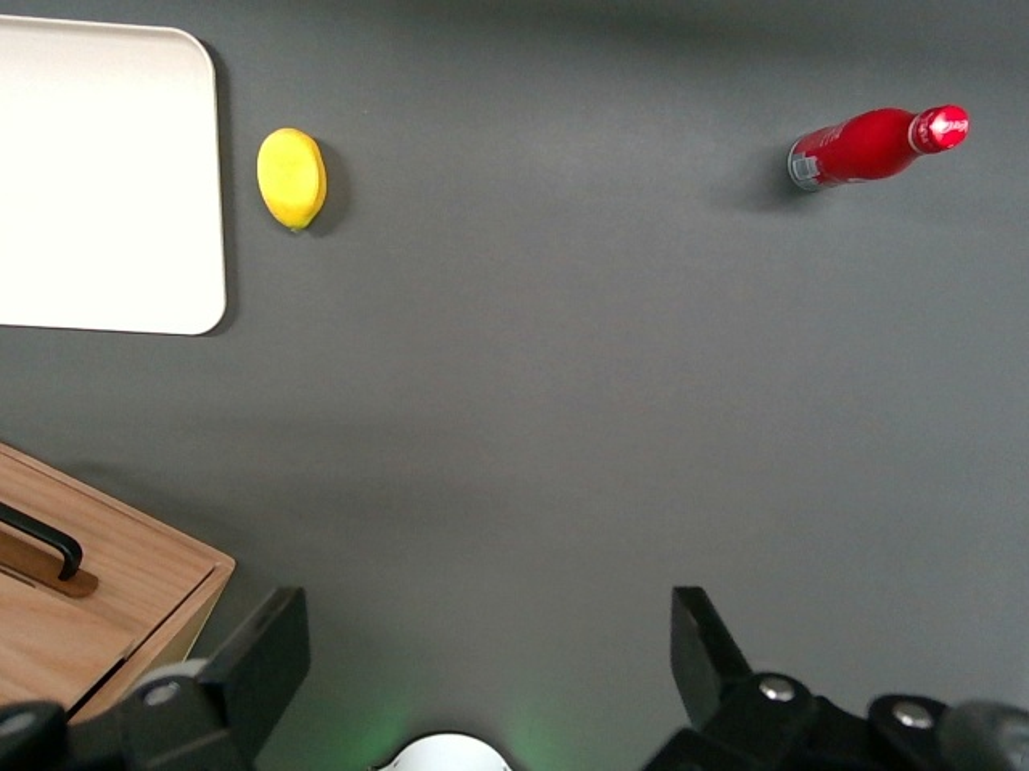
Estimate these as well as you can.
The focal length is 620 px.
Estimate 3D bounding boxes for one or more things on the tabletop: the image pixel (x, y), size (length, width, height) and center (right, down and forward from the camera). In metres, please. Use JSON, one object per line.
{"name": "red bottle", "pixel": [878, 143], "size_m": [0.048, 0.035, 0.196], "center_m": [0.271, -0.188, 0.488]}

